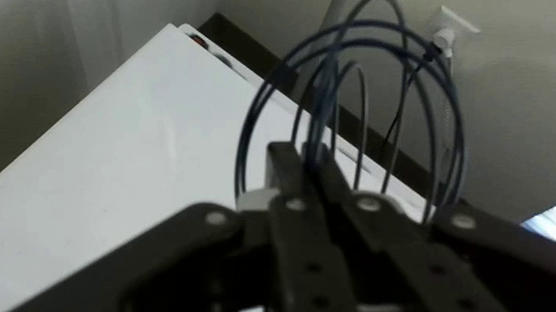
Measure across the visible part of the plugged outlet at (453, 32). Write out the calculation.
Real size ≈ 6.8 cm
Opposite edges: (433, 15), (466, 44)
Size in pixels = sqrt((466 - 433)^2 + (44 - 15)^2) = 44 px
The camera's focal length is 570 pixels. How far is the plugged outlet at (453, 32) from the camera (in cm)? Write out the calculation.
Distance = focal length * real size / size in pixels = 570 * 6.8 / 44 = 88.1 cm
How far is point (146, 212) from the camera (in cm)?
55.2
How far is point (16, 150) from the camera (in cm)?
102.2
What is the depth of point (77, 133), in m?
0.585
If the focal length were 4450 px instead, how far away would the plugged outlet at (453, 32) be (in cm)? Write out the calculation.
Distance = focal length * real size / size in pixels = 4450 * 6.8 / 44 = 687.7 cm
